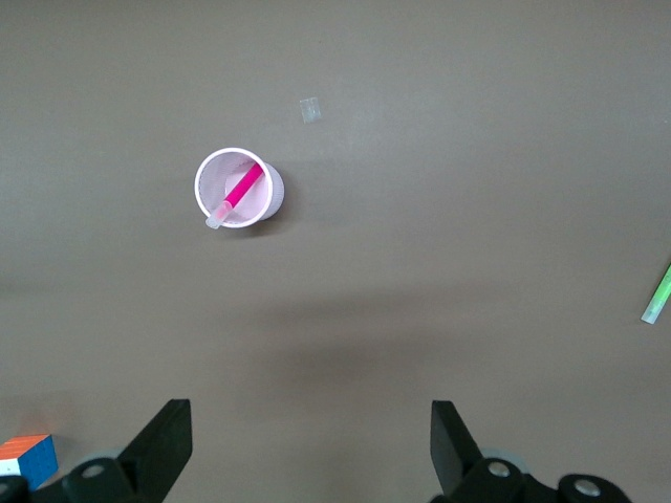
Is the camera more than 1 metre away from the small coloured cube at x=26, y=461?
No
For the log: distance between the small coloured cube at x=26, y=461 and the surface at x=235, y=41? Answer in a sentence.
I'd say 0.654 metres.
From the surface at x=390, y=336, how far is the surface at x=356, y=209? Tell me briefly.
0.186 metres or so.
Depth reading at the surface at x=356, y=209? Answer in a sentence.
I'd estimate 0.552 metres.
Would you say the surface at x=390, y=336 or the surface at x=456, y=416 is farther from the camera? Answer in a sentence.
The surface at x=390, y=336, it's more distant.
